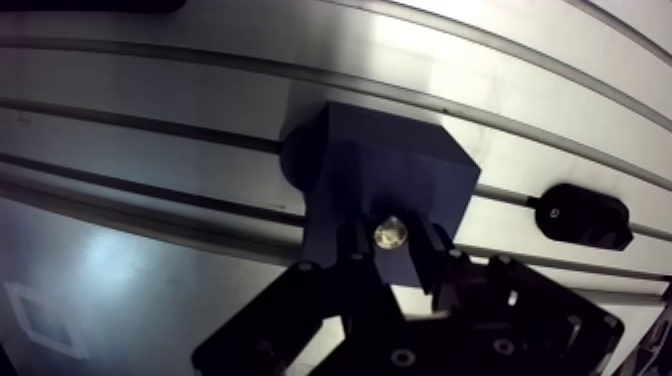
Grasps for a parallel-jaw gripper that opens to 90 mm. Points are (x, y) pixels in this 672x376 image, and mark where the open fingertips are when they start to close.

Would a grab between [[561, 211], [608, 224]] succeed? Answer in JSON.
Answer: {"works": false, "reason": "too_narrow"}

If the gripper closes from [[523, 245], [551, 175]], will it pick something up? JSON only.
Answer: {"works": false, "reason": "slips"}

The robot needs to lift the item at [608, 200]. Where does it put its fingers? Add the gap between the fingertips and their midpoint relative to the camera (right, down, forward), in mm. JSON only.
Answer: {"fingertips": [[573, 250], [599, 184]], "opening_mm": 61, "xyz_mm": [212, 21, 253]}

